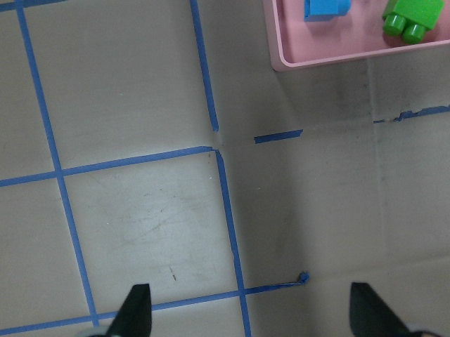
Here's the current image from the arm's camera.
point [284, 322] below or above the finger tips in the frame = below
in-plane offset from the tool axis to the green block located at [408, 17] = 23.0 centimetres to the right / 22.9 centimetres up
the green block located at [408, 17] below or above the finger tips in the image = above
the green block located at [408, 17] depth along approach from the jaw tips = 30.5 centimetres
